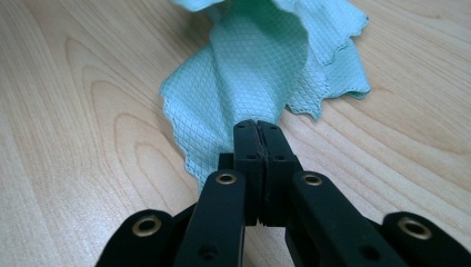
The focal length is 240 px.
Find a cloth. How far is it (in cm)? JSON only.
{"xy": [277, 62], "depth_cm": 13.3}
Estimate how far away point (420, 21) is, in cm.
17.6
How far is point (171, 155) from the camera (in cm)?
11.1
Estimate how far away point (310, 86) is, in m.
0.136
